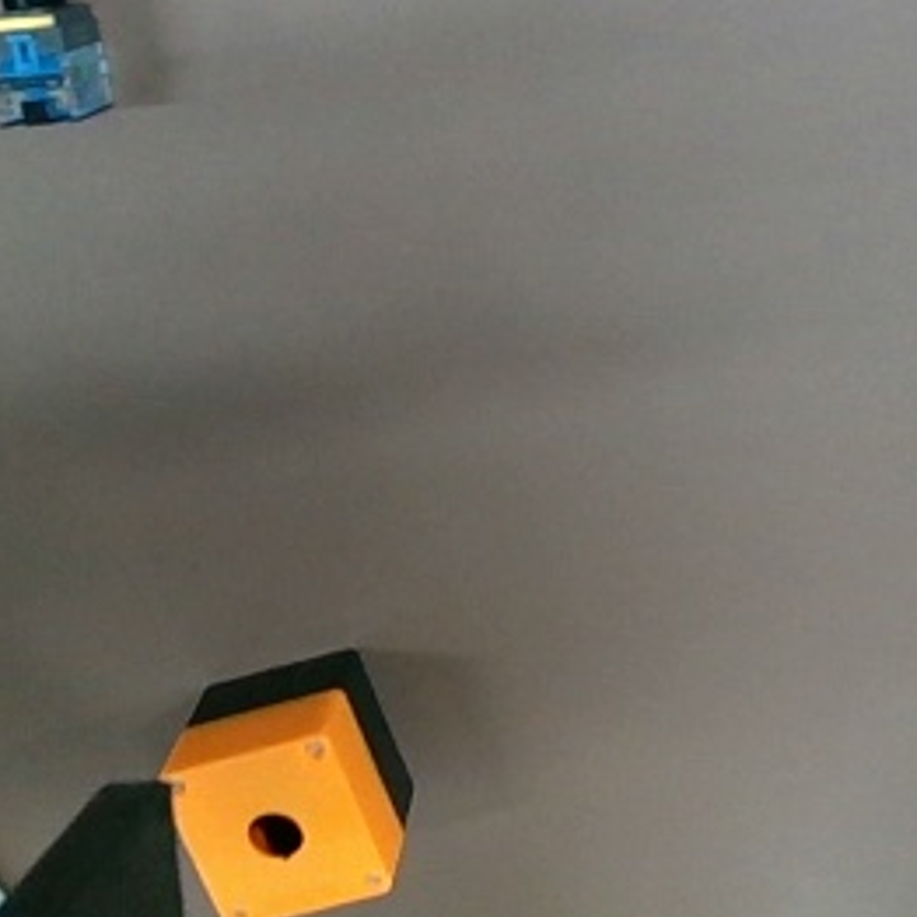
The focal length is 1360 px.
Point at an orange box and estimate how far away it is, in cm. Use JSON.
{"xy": [288, 771], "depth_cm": 52.6}
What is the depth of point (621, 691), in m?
0.59
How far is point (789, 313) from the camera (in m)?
0.54
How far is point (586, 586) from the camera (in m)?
0.57
